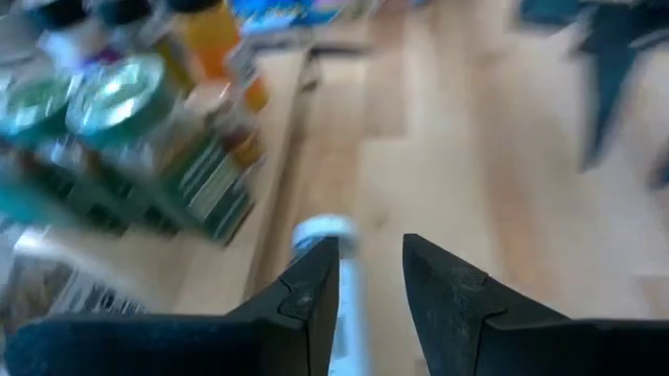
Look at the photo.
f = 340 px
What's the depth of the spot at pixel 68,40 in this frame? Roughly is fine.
It's about 25 cm away.
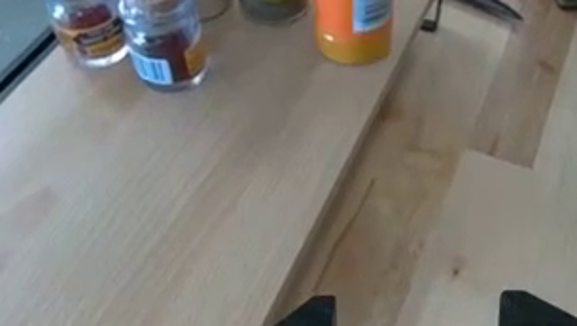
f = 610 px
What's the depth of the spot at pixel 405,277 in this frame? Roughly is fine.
It's about 33 cm away.
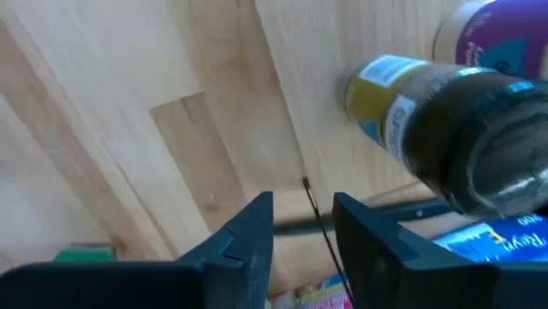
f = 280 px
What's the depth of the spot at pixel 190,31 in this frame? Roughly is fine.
It's about 19 cm away.
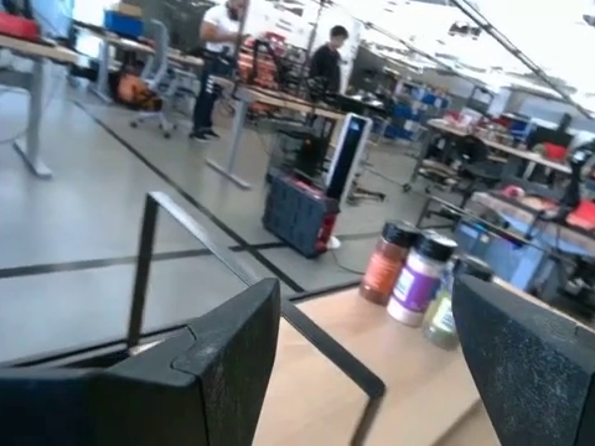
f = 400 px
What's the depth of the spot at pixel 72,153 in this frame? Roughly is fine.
It's about 324 cm away.
